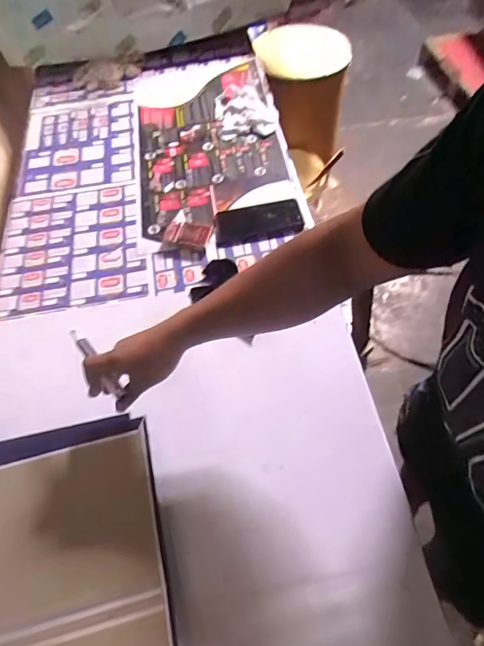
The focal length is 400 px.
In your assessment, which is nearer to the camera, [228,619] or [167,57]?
[228,619]

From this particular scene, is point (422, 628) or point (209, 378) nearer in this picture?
point (422, 628)

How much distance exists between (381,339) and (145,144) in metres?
1.024

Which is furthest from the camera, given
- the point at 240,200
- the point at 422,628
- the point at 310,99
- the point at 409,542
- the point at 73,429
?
the point at 310,99

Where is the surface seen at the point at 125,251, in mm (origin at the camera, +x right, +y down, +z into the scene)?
(-221, -135, 757)

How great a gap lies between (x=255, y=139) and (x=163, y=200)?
0.841 ft

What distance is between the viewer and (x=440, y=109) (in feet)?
7.205

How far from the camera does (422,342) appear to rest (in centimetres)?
141.8

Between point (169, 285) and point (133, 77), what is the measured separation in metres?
0.698

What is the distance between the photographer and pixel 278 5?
104.3 centimetres

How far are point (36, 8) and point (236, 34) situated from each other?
1.673ft

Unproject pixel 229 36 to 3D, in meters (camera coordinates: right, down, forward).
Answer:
(-0.033, -0.774, 1.082)

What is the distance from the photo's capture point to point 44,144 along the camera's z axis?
3.110 feet

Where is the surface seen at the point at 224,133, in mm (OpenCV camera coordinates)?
(-39, -433, 915)

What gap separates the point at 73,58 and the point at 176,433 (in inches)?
43.73

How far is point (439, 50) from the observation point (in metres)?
2.161

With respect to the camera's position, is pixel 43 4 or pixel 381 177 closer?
pixel 43 4

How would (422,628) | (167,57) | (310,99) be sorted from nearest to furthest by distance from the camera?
(422,628) → (167,57) → (310,99)

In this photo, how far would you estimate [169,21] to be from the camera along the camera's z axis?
3.425 feet

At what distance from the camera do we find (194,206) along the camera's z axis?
2.638 ft

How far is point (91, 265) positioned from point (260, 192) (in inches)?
14.16

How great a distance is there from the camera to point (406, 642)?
1.422 feet

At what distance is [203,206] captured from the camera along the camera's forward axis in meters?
0.803
